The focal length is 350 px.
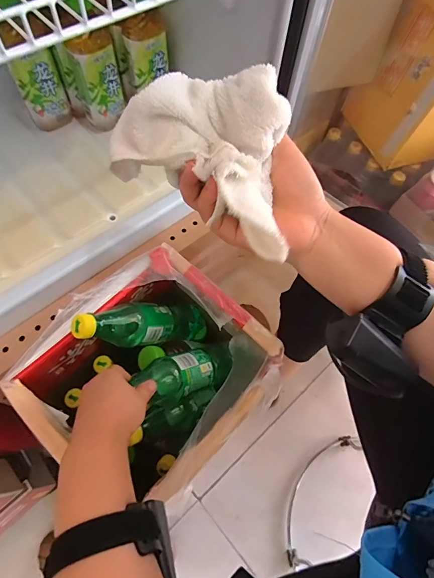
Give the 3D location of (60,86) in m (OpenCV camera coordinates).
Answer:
(-0.270, -0.350, 0.590)

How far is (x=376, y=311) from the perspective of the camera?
0.885 ft

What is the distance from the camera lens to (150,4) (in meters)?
0.29

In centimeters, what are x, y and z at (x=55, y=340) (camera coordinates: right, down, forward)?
(-20.0, 6.3, 43.7)

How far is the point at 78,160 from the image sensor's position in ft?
2.01

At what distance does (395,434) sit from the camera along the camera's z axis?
46.1cm

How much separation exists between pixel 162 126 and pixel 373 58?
0.73m

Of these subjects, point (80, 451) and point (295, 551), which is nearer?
point (80, 451)

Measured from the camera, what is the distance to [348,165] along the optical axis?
844 millimetres

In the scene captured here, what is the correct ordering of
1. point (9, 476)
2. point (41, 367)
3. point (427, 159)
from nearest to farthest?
1. point (41, 367)
2. point (9, 476)
3. point (427, 159)

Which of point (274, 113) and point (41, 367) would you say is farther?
point (41, 367)

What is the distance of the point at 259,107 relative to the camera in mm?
236

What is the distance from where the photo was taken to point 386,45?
71.9 cm

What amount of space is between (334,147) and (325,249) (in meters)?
0.69

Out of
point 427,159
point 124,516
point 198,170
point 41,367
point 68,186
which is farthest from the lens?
point 427,159

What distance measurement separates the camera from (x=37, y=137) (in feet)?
2.05

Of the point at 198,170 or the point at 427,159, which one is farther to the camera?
the point at 427,159

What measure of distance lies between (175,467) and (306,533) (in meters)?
0.47

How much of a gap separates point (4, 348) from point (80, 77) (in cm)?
43.1

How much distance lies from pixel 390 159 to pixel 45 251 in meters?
0.72

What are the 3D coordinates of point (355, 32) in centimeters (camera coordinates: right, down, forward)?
(28.4, -52.5, 69.6)

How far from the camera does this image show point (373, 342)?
25.5 centimetres

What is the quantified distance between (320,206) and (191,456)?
0.30m
